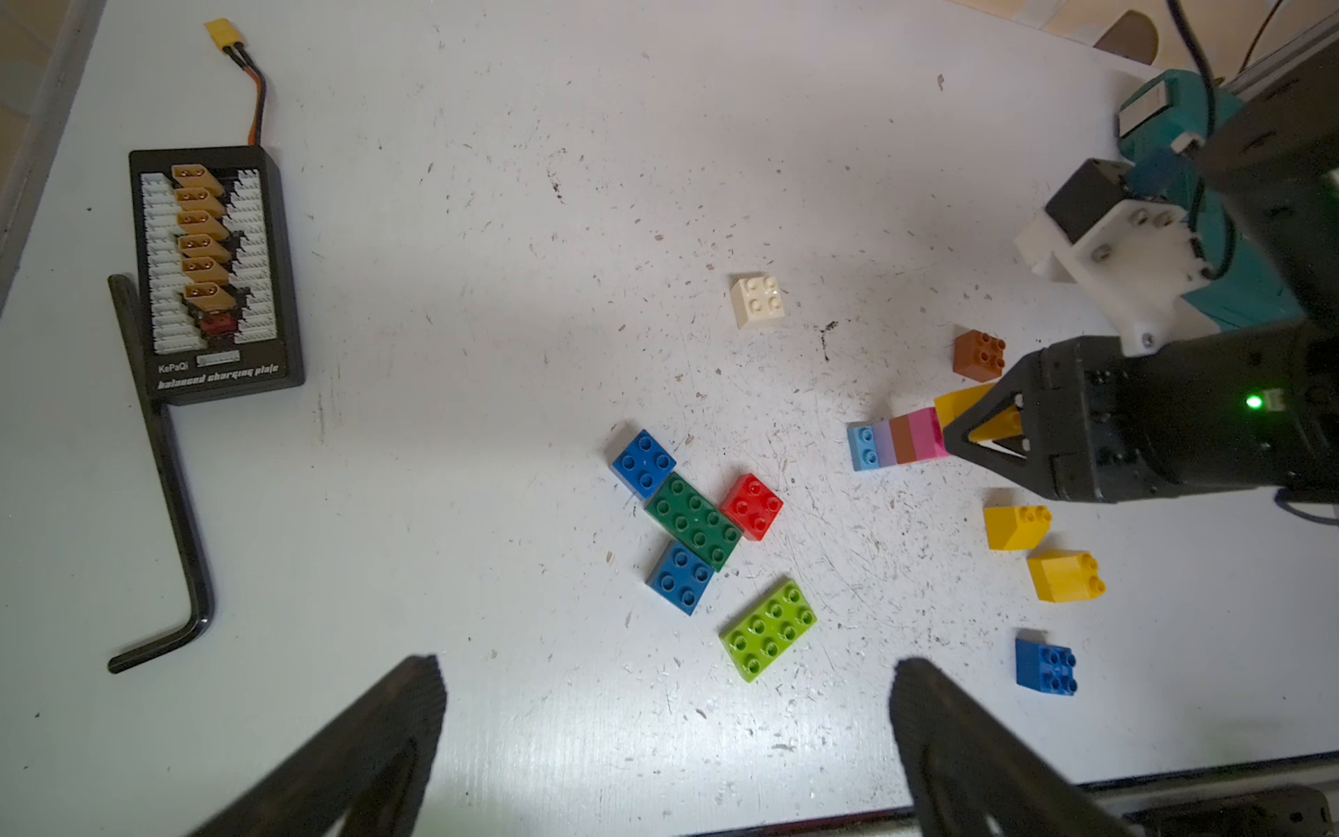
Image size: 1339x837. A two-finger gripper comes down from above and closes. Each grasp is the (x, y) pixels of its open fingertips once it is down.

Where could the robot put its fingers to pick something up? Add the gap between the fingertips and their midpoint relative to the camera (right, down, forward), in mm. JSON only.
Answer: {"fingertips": [[988, 551], [1027, 503]], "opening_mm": 58, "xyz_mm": [274, 81, 374]}

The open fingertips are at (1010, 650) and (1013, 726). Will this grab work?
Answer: No

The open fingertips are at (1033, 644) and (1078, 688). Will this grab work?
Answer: No

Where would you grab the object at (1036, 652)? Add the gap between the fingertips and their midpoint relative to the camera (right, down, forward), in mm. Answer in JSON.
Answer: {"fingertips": [[1036, 713], [1043, 619]], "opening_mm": 64, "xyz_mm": [287, 177, 357]}

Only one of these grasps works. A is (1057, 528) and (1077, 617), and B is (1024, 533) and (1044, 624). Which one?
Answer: A

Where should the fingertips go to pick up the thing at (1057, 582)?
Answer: [[1045, 535], [1059, 615]]

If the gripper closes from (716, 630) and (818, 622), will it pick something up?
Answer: No

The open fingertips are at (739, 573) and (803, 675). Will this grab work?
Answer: Yes

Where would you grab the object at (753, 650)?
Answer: [[745, 591], [789, 663]]

